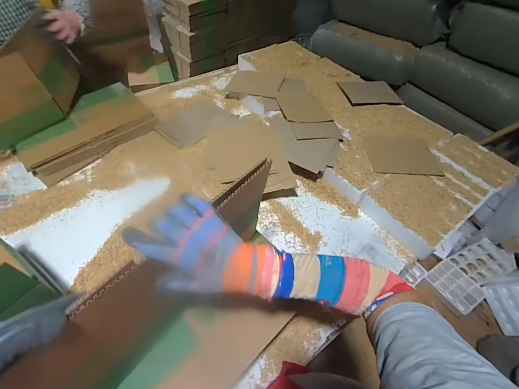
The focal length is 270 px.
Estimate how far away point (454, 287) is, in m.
1.466
